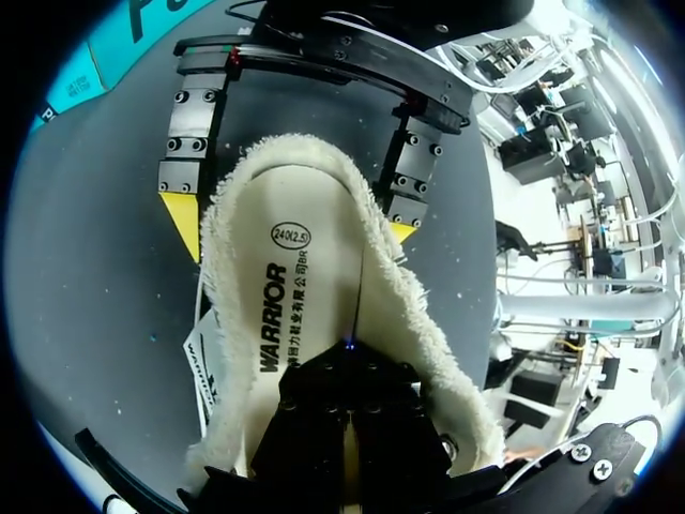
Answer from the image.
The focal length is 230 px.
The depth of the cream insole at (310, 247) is 10 cm.
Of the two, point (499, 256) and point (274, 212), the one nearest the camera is point (274, 212).
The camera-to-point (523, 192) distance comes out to 186 cm.
